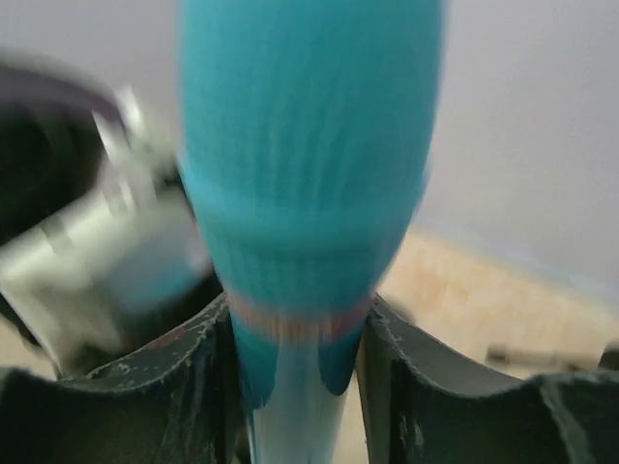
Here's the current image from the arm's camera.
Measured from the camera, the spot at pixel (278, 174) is 6 cm away.
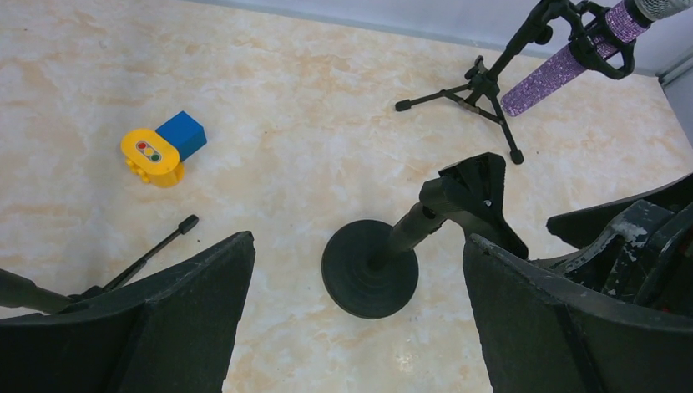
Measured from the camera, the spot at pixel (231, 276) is 13 cm away.
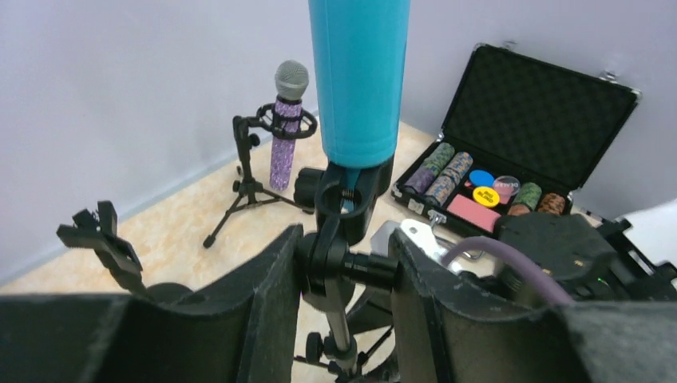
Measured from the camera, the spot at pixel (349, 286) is 13 cm away.
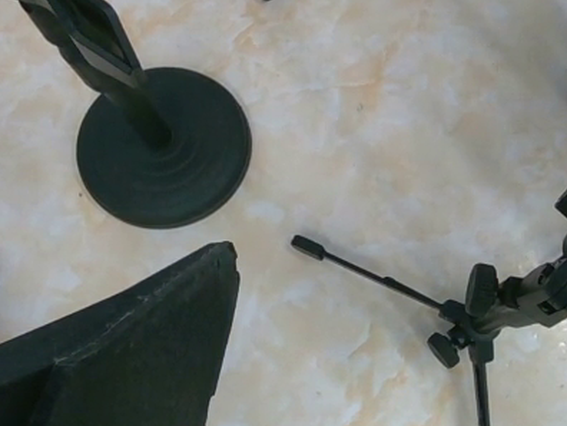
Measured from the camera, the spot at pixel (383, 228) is 41 cm away.
